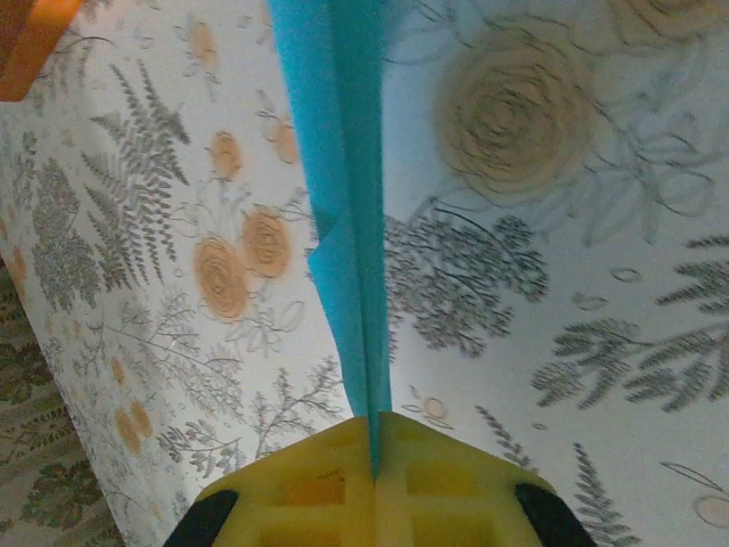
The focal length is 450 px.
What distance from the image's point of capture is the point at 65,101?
0.859 ft

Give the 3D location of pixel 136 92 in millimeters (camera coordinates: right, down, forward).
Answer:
(-111, -87, 210)

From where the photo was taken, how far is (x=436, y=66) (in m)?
0.12

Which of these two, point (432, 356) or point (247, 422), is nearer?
point (432, 356)

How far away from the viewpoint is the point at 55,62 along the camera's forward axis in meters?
0.26

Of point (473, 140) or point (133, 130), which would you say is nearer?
point (473, 140)

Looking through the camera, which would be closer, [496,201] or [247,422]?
[496,201]

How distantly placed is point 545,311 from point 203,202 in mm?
151

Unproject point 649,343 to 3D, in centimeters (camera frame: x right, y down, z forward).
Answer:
(6.4, 1.6, 10.1)

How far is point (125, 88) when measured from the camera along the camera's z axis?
21.5 cm

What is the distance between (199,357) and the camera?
23.6cm

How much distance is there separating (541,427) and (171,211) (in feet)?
0.61

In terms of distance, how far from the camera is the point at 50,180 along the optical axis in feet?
1.01

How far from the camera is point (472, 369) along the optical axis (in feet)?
0.43

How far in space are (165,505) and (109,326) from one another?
0.14m

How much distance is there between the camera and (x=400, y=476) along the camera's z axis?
0.219 ft

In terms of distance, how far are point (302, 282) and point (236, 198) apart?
4.7 centimetres

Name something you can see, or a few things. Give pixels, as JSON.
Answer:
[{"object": "folded cyan-blue paper plane", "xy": [340, 171]}]
